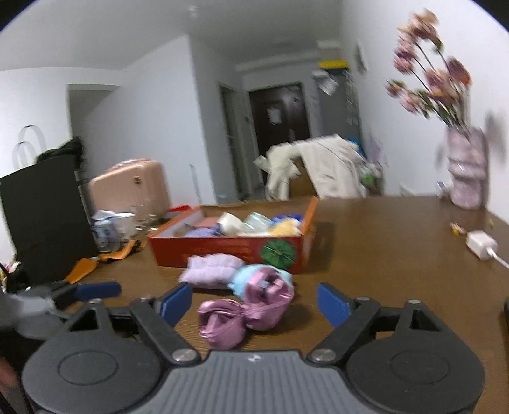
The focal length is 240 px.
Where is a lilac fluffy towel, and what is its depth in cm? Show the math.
Location: (212, 270)
Endpoints: (210, 288), (212, 254)
Size in the image = sqrt((212 - 210)**2 + (288 - 254)**2) = 34 px
Actual size ~ 5.5 cm
Depth = focal length * actual size / size in the image = 240 * 5.5 / 34 = 38.8 cm
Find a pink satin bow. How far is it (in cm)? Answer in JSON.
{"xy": [225, 319], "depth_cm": 25.6}
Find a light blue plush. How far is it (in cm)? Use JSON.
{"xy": [239, 276], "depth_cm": 34.2}
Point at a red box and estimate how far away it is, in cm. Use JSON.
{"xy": [289, 253], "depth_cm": 36.5}
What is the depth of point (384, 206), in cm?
60.9
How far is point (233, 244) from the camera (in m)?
0.386
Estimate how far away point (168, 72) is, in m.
2.532
